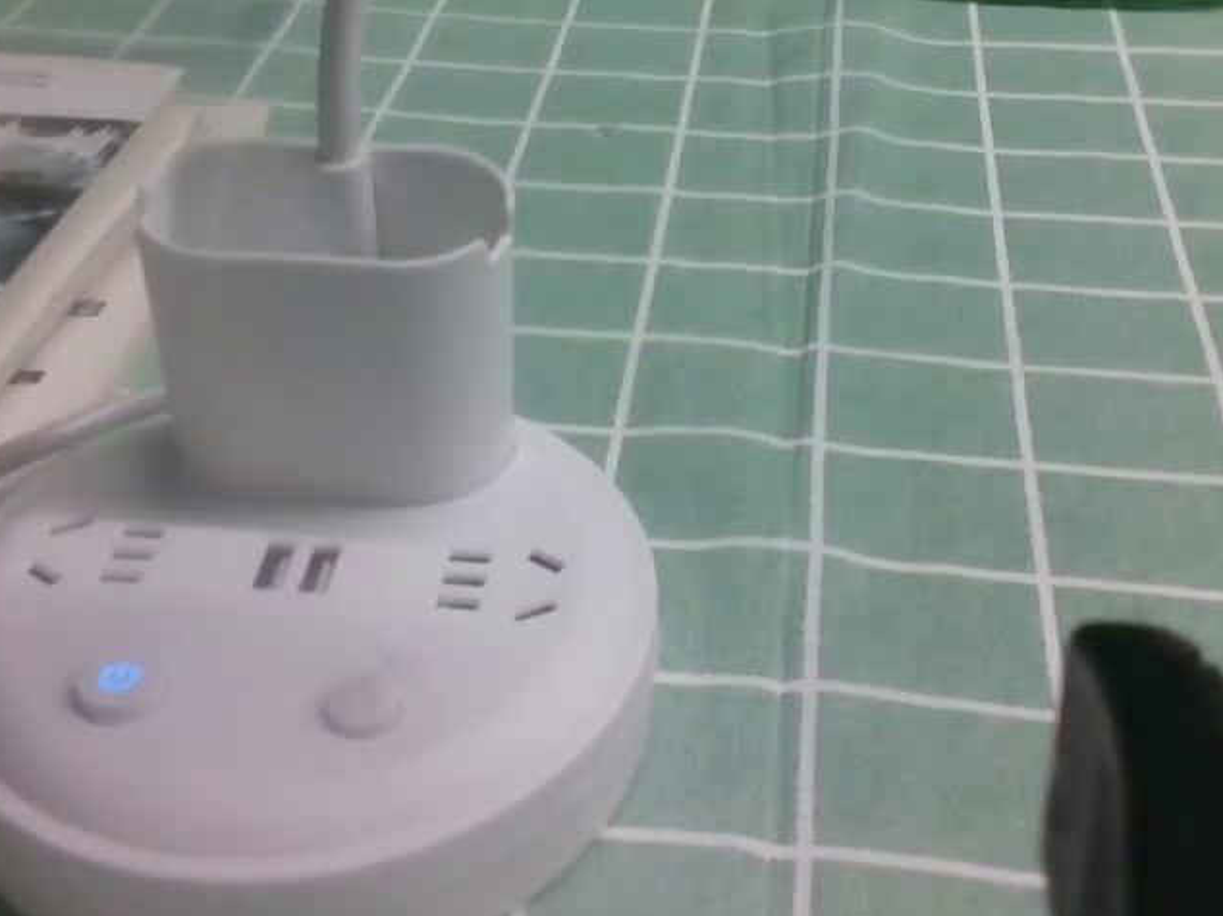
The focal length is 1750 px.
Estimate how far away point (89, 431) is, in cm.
38.5
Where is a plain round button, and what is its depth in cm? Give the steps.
Position in the image: (116, 691)
Opposite edges: (72, 691), (166, 691)
Apparent span = 166 − 72 = 94 px
Real span ≈ 1.6 cm
Depth = focal length × real span ÷ apparent span = 1750 × 1.6 ÷ 94 = 29.8 cm
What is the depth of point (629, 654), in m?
0.316
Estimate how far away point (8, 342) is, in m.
0.399
